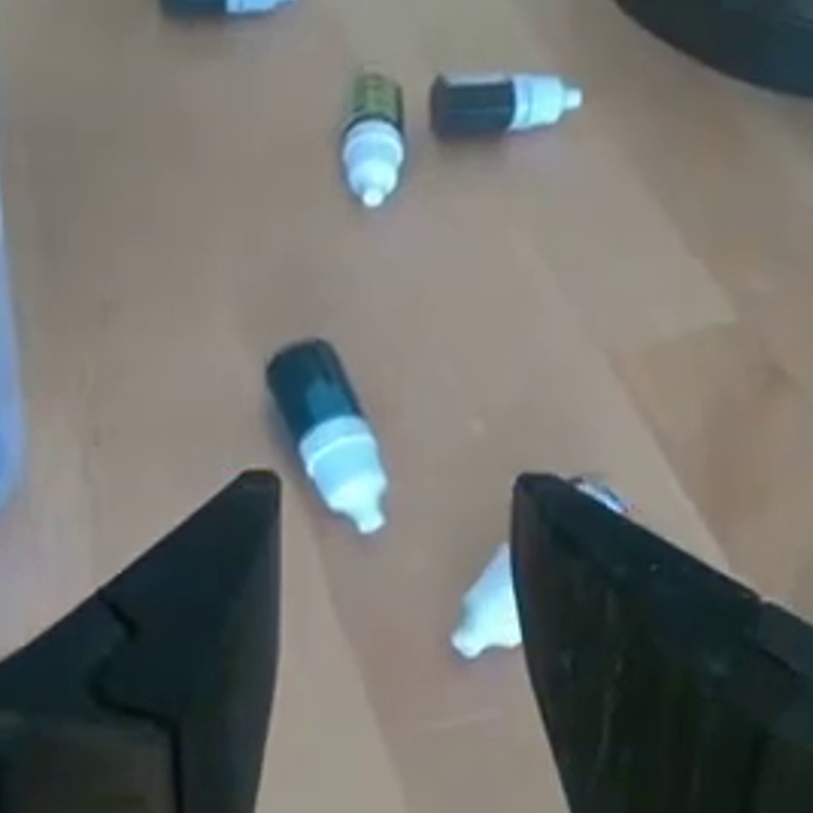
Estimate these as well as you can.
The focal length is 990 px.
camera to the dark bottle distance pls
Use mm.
229

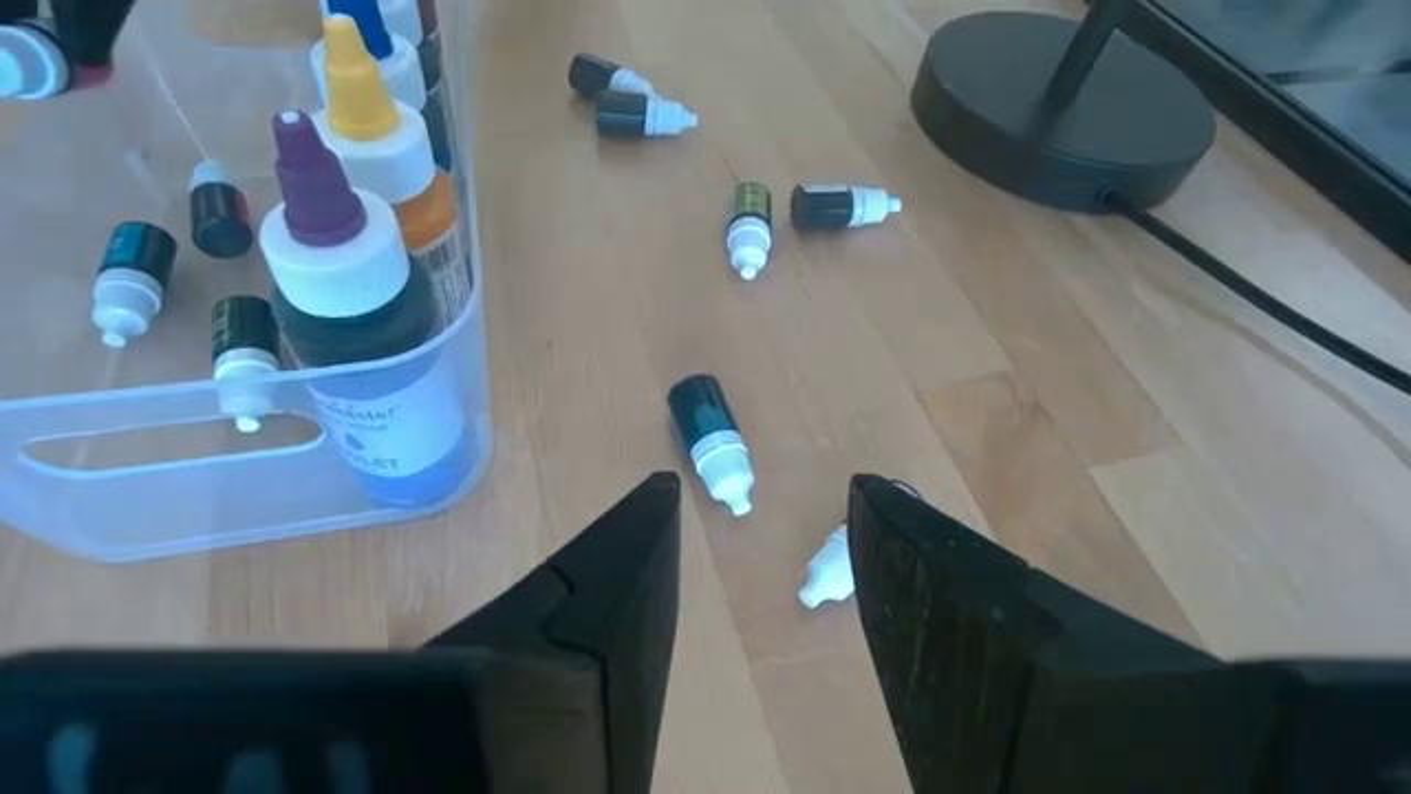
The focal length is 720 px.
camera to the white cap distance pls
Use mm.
208

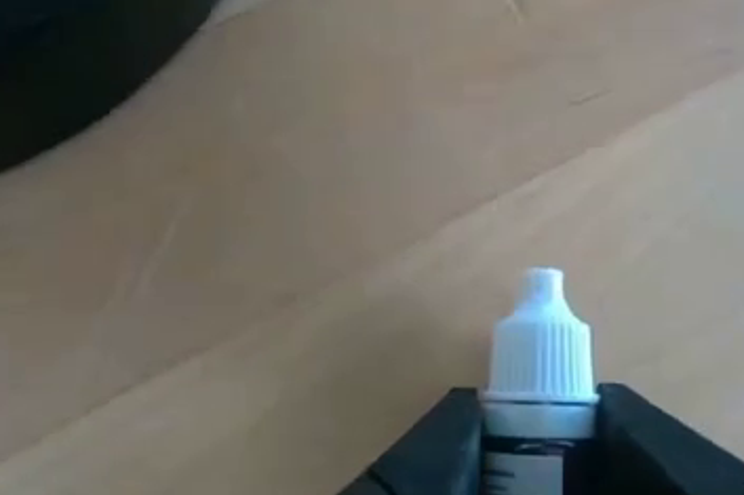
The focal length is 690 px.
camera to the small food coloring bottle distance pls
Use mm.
91

